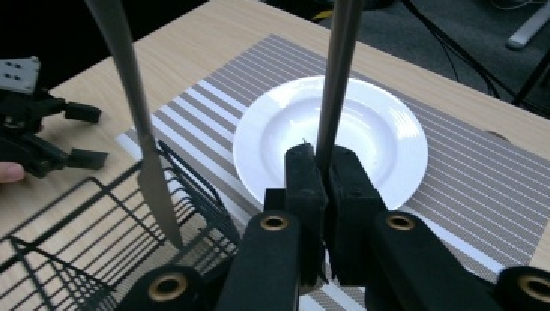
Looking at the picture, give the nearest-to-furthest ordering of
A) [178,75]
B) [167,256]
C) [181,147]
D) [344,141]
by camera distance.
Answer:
[167,256], [344,141], [181,147], [178,75]

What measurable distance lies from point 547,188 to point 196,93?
445 millimetres

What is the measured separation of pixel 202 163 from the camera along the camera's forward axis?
399 millimetres

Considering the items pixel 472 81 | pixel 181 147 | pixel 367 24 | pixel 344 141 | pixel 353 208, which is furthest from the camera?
pixel 367 24

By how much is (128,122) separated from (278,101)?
211mm

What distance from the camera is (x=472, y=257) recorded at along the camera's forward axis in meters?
0.302

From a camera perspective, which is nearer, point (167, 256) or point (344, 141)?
point (167, 256)

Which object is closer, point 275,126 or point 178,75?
point 275,126

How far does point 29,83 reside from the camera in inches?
12.93

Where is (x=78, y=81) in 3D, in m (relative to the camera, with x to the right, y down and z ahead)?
(-0.306, -0.115, 0.517)

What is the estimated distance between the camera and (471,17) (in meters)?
1.587

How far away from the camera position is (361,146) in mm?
382

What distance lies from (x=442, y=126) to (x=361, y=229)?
38.0cm

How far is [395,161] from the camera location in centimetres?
34.3

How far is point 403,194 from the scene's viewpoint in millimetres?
310

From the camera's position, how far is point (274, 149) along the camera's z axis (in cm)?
38.6

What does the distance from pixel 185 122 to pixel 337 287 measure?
11.05 inches

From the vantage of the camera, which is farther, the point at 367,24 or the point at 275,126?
the point at 367,24

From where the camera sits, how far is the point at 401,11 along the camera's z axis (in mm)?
1666

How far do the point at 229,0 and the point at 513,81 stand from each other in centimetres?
126.6

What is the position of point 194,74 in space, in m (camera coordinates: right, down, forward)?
(-0.122, -0.124, 0.501)

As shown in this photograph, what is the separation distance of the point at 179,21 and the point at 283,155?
0.374 metres

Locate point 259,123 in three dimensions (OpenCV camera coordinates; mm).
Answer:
(-18, -38, 388)
